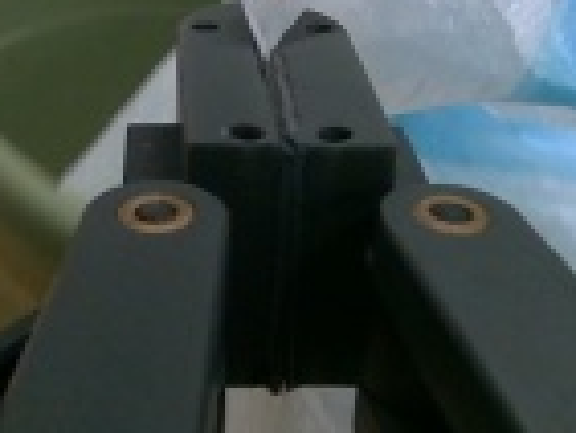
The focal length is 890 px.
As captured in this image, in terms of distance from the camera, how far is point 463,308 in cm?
6.7

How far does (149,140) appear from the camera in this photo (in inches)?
3.87

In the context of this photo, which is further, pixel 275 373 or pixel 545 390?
pixel 275 373

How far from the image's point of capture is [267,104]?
0.09 meters

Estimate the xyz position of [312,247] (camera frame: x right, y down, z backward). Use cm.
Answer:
(0.2, 0.3, -8.9)

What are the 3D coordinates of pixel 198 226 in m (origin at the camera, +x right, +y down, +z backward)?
(-0.008, 0.001, -0.075)

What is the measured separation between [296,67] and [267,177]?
0.071 ft

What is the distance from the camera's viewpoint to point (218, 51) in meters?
0.11

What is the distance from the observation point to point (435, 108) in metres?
0.14

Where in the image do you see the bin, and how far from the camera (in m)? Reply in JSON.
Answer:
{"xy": [18, 34], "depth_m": 0.249}

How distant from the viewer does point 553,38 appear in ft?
0.44

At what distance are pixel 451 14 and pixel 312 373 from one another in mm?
65

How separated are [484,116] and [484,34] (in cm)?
1.2

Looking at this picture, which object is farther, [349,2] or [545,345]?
[349,2]

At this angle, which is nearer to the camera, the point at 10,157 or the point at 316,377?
the point at 316,377

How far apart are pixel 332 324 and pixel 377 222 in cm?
1.8

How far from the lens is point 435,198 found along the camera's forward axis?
8.1 centimetres

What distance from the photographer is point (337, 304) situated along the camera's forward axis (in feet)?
0.30
